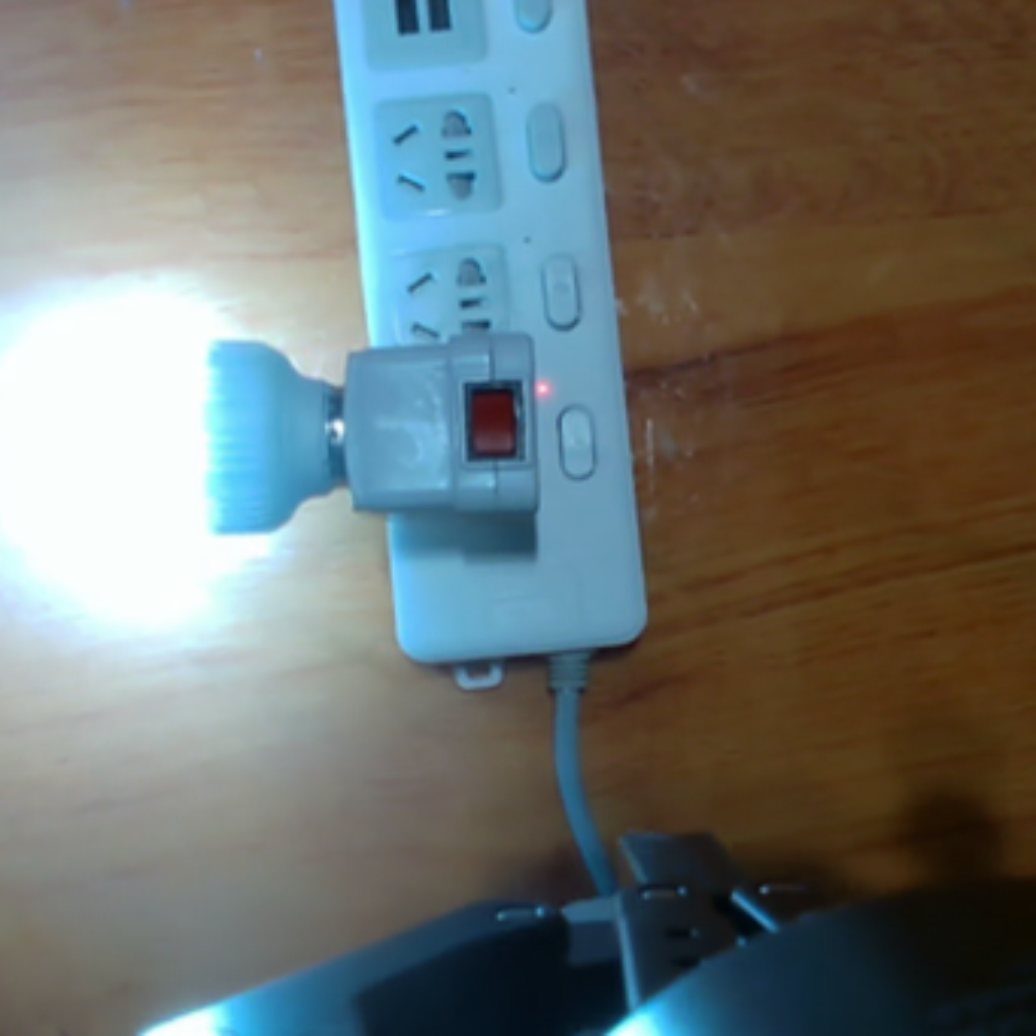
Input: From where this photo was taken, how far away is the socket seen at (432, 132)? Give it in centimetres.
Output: 38.3 cm
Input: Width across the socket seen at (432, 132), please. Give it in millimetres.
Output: 32 mm
